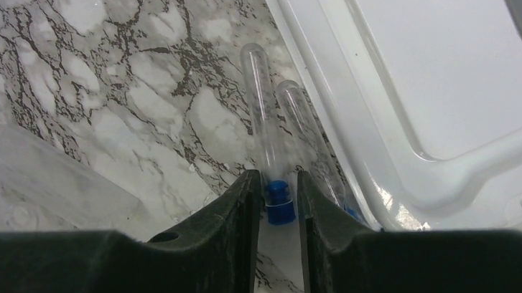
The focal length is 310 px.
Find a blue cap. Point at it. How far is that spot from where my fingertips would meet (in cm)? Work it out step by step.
Where the fingertips would meet: pixel (277, 176), depth ≈ 14.9 cm
Blue cap: pixel (279, 203), depth ≈ 14.7 cm
Forward = object depth - fingertip depth = 14.7 - 14.9 = -0.2 cm
Right of the fingertips ≈ 0.1 cm
Down from the fingertips ≈ 1.3 cm
Distance = sqrt(forward^2 + right^2 + down^2) = sqrt((-0.2)^2 + 0.1^2 + 1.3^2) = 1.3 cm
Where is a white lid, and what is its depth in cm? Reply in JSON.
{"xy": [455, 112], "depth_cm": 13.6}
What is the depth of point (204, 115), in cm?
15.4
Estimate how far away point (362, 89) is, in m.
0.141
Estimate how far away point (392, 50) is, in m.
0.137
